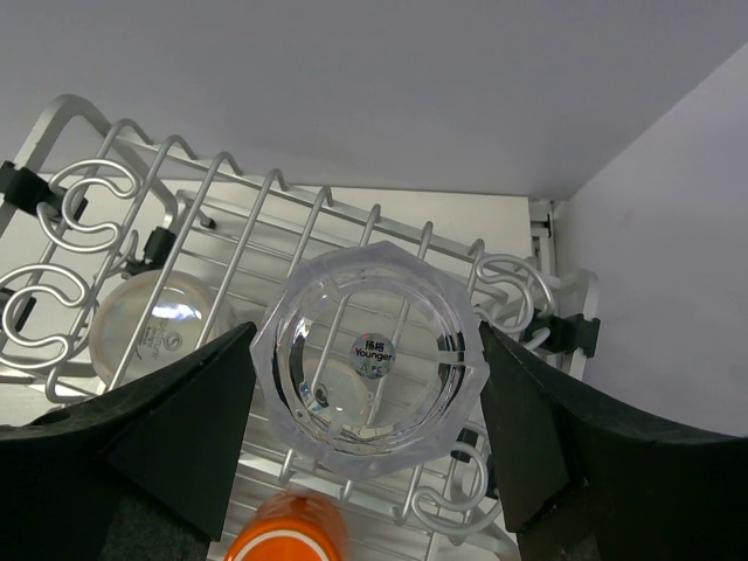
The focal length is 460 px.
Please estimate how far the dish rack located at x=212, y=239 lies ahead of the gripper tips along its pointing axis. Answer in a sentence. Looking down the gripper's axis, the fingertips are behind the dish rack by 251 millimeters.
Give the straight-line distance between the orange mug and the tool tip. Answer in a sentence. The separation between the fingertips and the orange mug measures 218 millimeters.
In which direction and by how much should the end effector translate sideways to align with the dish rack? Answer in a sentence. Lining my fingers up with the dish rack takes a sideways move of 173 millimeters left.
